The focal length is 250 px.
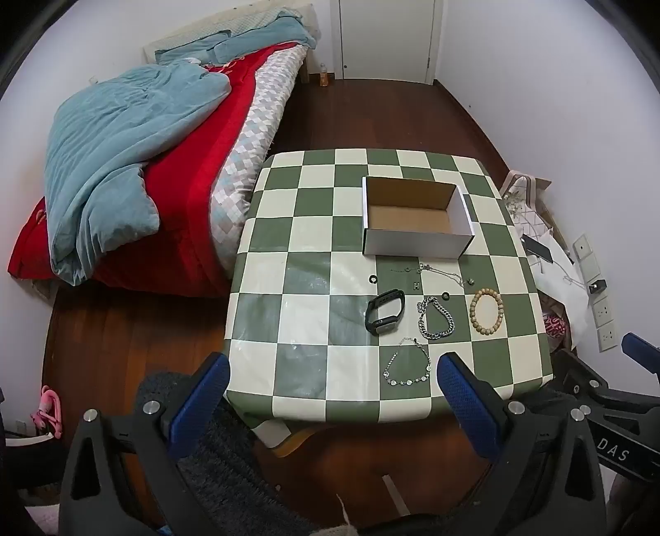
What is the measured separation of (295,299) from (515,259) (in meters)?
0.422

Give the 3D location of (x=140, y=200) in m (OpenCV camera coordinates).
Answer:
(-0.405, -0.168, 0.401)

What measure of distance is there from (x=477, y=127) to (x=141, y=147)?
1.801m

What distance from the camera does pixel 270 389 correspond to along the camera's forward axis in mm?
329

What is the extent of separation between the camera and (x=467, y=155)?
1.216 meters

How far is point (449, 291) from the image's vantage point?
1.257 feet

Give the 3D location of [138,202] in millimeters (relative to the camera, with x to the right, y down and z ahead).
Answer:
(-407, -163, 398)

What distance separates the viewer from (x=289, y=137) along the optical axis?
51.76 inches

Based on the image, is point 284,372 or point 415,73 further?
point 415,73

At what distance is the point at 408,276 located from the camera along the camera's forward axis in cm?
39.8

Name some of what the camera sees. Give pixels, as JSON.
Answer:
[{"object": "bed", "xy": [124, 164]}]

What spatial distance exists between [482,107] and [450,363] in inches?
71.48

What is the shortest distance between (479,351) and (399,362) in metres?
0.134

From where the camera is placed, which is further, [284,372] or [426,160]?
[426,160]

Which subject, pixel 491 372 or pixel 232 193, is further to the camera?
pixel 232 193

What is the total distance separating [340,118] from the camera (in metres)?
1.395

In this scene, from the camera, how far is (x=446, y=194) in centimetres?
42.1

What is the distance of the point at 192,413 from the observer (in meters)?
0.071
